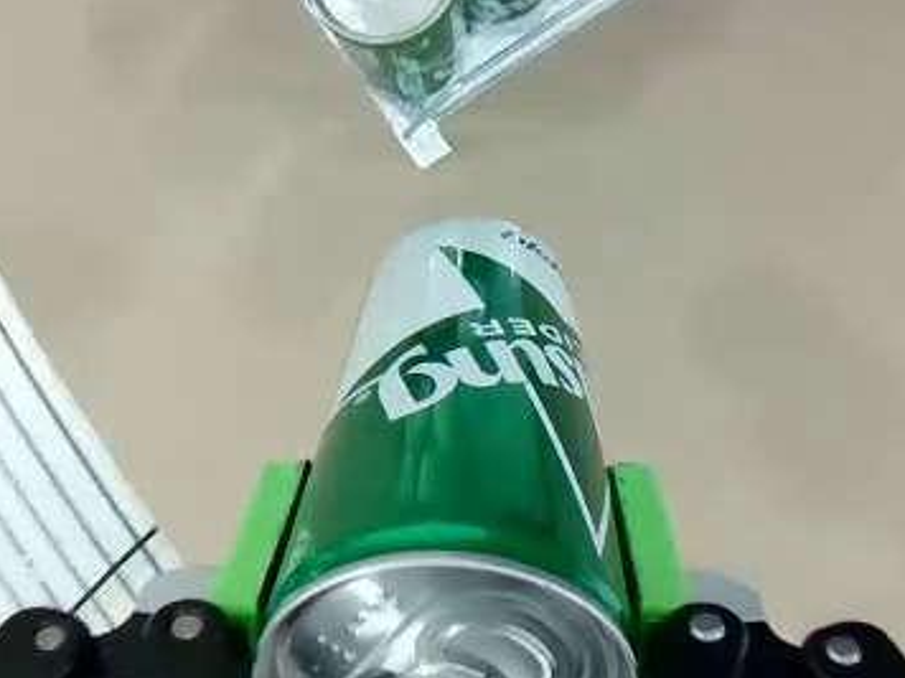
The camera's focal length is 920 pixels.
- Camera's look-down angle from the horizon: 83°
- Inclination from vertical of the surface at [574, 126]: 90°
